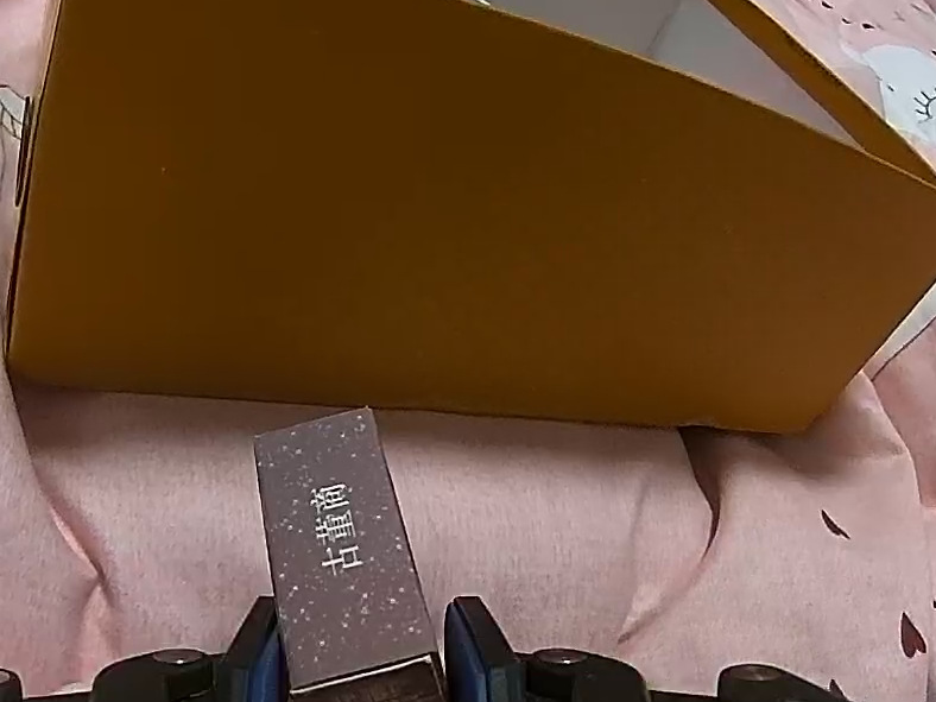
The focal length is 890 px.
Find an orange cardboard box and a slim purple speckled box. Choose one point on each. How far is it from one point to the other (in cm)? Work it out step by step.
Orange cardboard box: at (598, 193), depth ≈ 20.7 cm
Slim purple speckled box: at (354, 621), depth ≈ 12.8 cm
Gap in the image plane ≈ 10.2 cm
Depth gap = 20.7 − 12.8 = 7.9 cm
Straight-line distance = √(gap in the image plane² + depth gap²) = √(10.2² + 7.9²) = 12.9 cm
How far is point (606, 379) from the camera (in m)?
0.265
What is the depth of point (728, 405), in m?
0.293
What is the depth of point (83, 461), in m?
0.205
